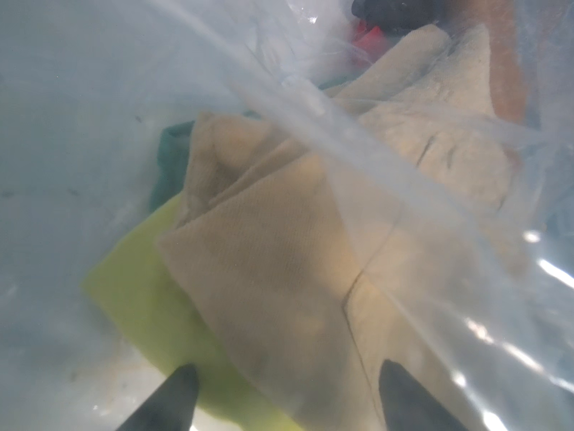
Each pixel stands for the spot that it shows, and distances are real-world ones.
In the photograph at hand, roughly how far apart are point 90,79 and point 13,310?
10.3 centimetres

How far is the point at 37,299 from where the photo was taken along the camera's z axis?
10.1 centimetres

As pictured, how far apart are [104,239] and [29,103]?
6.2cm

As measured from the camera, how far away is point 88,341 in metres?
0.108

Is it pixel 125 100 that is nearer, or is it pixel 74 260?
pixel 74 260

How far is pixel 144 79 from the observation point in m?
0.138

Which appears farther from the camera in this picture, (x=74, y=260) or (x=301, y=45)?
(x=301, y=45)

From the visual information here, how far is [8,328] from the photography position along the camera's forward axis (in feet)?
0.310

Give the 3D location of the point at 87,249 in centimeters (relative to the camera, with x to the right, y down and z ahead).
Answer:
(-9.4, 1.5, 11.3)

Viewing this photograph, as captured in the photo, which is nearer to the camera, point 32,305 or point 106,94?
point 32,305

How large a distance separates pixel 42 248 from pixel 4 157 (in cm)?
3.7

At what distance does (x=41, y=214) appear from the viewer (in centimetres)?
10.6

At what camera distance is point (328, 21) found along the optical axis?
23.1 centimetres

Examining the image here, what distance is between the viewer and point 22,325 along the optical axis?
0.318 ft

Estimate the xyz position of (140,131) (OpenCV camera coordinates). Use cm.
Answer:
(-7.9, -4.2, 13.3)

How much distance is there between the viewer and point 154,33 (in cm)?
14.5

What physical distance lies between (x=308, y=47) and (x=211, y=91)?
103mm

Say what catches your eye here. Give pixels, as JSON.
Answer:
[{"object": "vacuum bag", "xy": [491, 306]}]
